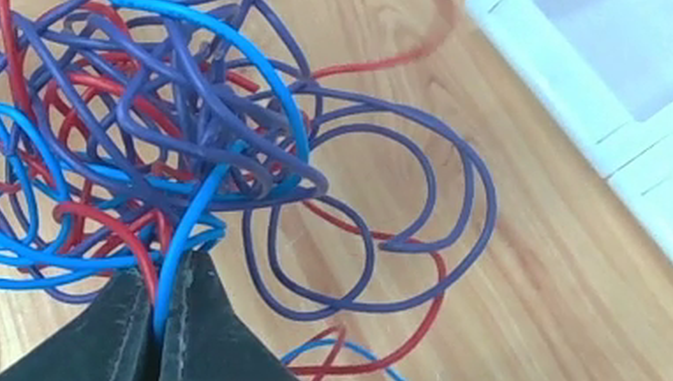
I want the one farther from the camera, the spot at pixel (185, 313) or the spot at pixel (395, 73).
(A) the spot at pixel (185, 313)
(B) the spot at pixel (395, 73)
(B)

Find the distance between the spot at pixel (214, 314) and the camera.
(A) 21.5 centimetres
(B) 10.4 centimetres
(B)

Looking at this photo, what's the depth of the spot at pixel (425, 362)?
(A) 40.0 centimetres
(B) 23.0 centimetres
(A)

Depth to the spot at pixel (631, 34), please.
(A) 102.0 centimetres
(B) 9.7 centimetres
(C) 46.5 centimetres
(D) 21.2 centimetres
(C)

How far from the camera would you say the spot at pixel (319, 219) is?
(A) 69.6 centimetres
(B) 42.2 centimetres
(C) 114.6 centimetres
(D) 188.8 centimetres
(B)

